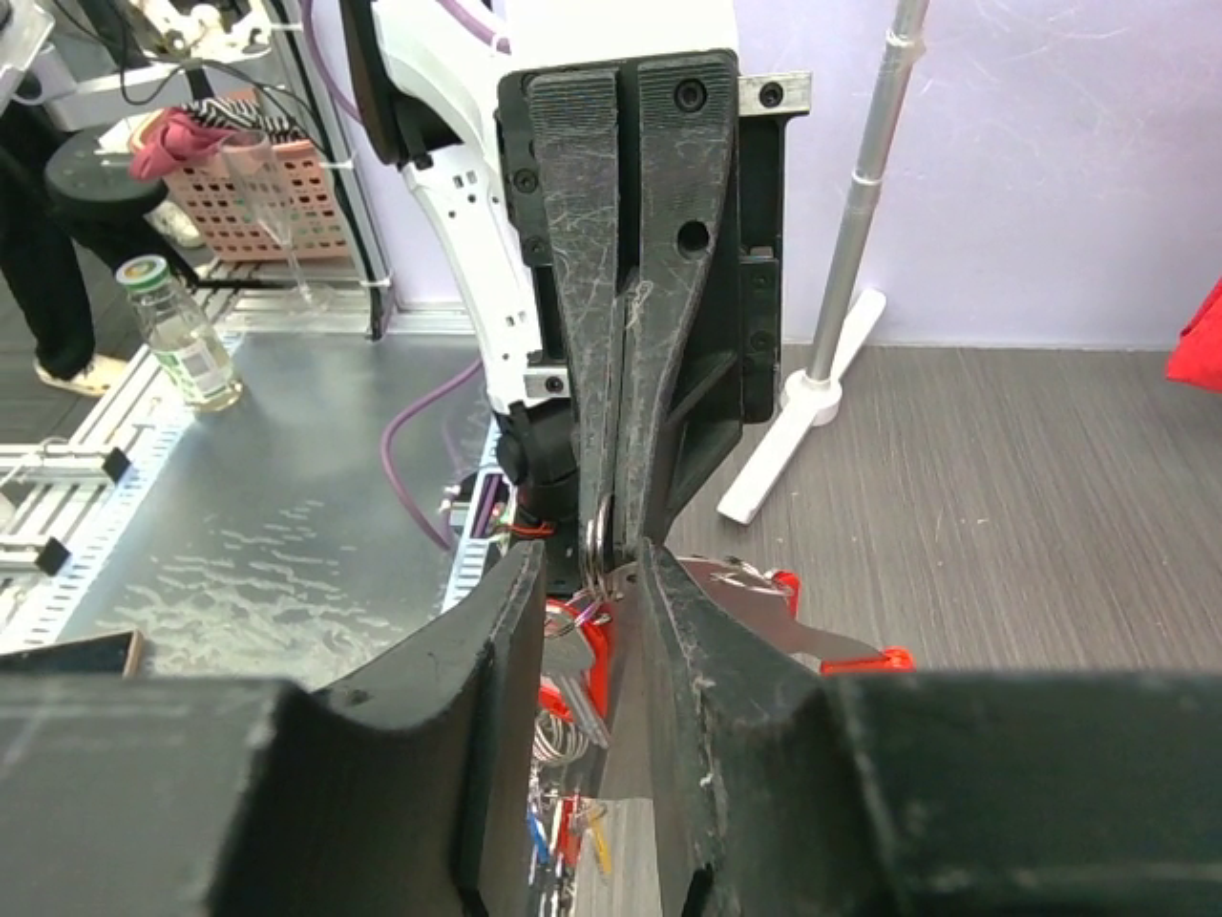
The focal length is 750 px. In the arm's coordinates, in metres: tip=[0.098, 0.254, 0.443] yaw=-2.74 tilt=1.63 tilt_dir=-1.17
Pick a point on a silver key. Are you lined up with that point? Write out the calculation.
Silver key: pixel (566, 650)
Spot straight below the gripper: (591, 597)
Error right in the picture ≈ -0.007 m
Error up in the picture ≈ -0.003 m
Picture right, in the arm's axes = (cos(yaw), sin(yaw)) = (cos(-2.74), sin(-2.74)) = (-0.920, -0.391)
Picture up, in the arm's axes = (-sin(yaw), cos(yaw)) = (0.391, -0.920)
Move = error right * picture right + error up * picture up = -0.007 * (-0.920, -0.391) + (-0.003) * (0.391, -0.920) = (0.005, 0.005) m
Target = tip + move = (0.098, 0.254) + (0.005, 0.005) = (0.103, 0.259) m
Length of the move = sqrt(0.005^2 + 0.005^2) = 0.007 m
Lined up (within 0.02 m)? 0.007 < 0.02, so yes
